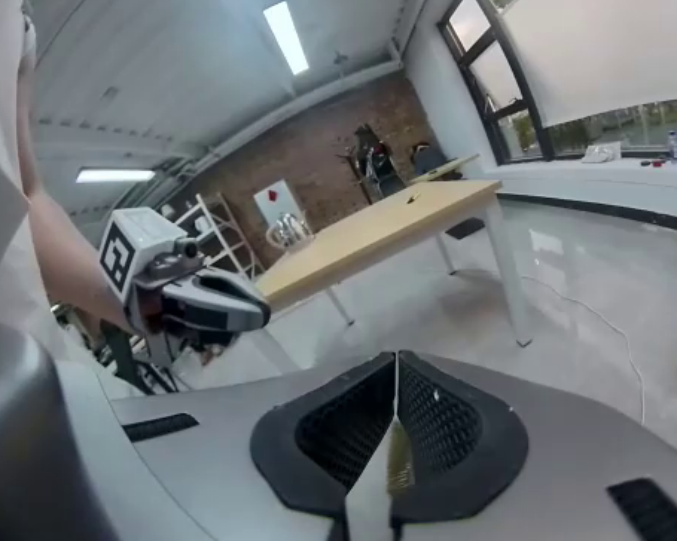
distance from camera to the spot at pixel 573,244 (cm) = 95
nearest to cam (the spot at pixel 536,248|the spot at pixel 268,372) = spot at pixel 536,248
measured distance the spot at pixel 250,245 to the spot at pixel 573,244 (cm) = 438
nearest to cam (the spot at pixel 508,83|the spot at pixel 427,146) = spot at pixel 508,83
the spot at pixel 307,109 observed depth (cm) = 321
